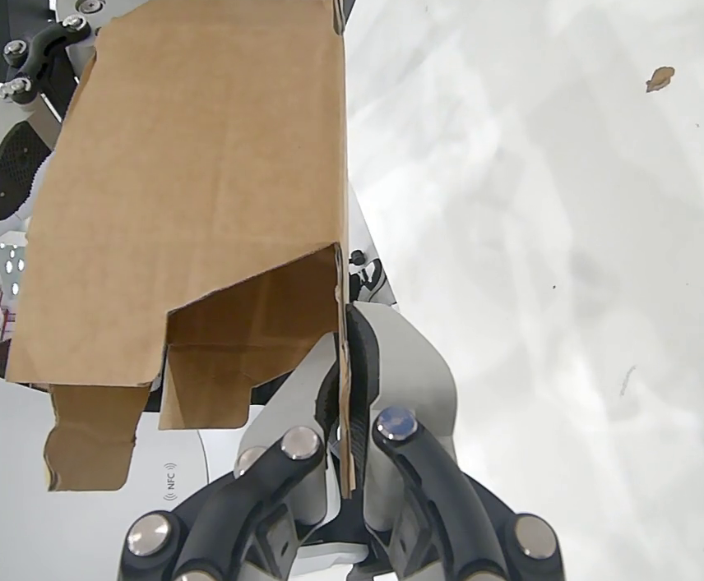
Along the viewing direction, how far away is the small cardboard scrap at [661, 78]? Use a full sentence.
As far as I can tell, the small cardboard scrap at [661, 78] is 200 mm from the camera.
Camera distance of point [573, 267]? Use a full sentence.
Point [573, 267] appears at a camera distance of 235 mm.
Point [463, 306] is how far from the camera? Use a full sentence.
The scene depth at point [463, 306] is 313 mm.
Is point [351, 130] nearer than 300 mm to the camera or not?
No
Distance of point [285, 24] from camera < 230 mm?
Yes
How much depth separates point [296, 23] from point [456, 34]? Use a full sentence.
The camera's distance to point [456, 34] is greater than its distance to point [296, 23] by 207 mm.
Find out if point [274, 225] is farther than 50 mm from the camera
Yes
